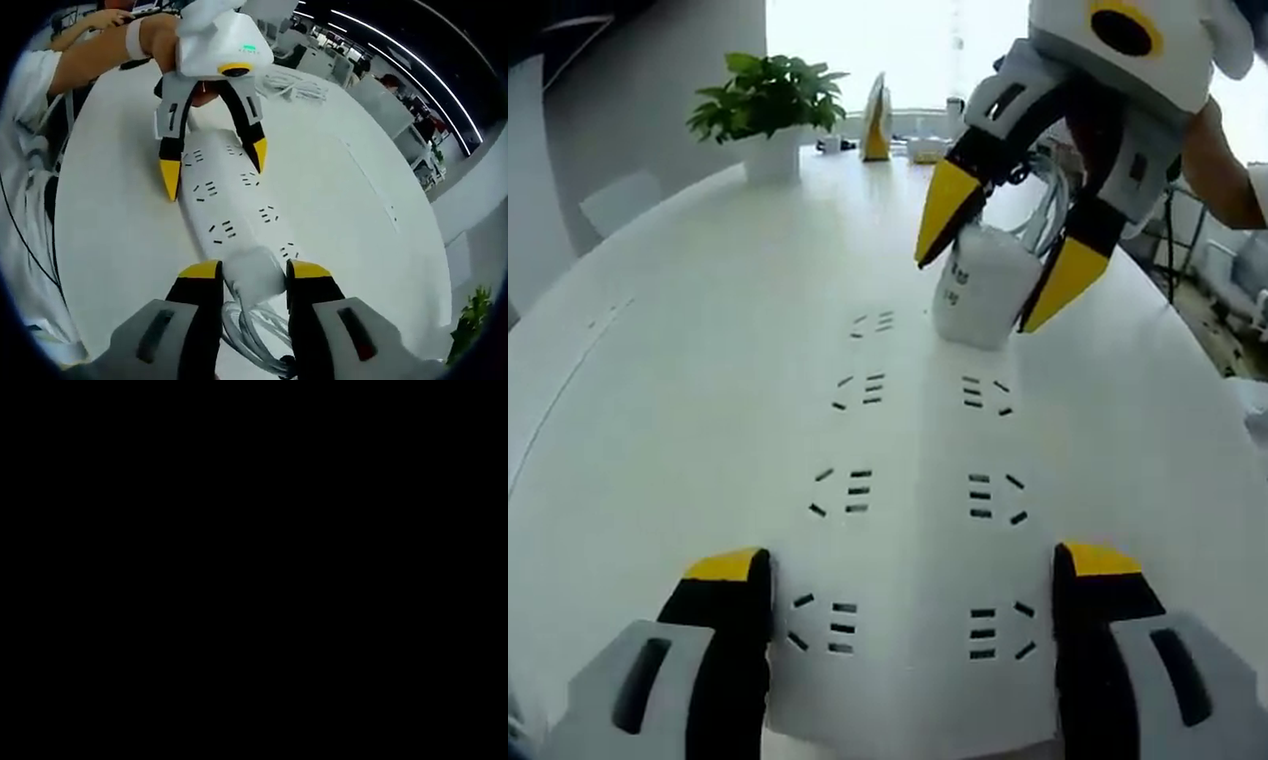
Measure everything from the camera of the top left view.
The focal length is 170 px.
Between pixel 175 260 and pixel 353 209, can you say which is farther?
pixel 353 209

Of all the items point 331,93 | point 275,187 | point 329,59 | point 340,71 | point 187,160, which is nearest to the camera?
point 187,160

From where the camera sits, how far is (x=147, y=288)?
0.123 meters

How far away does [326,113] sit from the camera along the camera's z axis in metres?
0.443

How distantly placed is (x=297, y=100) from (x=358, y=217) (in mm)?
352

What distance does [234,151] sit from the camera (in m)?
0.203

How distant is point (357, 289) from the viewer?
188 millimetres

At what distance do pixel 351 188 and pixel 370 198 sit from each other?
6.5 cm

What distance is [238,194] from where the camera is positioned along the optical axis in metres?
0.168

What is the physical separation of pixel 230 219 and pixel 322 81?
2.847 feet

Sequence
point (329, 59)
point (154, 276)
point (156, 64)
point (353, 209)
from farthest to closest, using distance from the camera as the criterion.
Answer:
1. point (329, 59)
2. point (156, 64)
3. point (353, 209)
4. point (154, 276)

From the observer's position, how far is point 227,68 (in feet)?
0.352

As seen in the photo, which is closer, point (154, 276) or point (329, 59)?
point (154, 276)

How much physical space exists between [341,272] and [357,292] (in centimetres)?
5.0

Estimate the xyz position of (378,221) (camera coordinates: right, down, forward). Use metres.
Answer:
(0.254, 0.066, 0.278)

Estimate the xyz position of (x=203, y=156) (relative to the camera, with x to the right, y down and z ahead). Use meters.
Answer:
(-0.057, -0.038, 0.186)

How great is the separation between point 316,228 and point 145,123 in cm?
30.6

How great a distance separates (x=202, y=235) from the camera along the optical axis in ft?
0.506

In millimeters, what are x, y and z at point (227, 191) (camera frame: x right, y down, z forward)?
(-26, 1, 168)

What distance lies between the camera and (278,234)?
0.542ft

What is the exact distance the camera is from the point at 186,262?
15.1 centimetres

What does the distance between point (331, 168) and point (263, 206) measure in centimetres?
20.3

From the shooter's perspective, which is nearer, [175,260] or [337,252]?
[175,260]
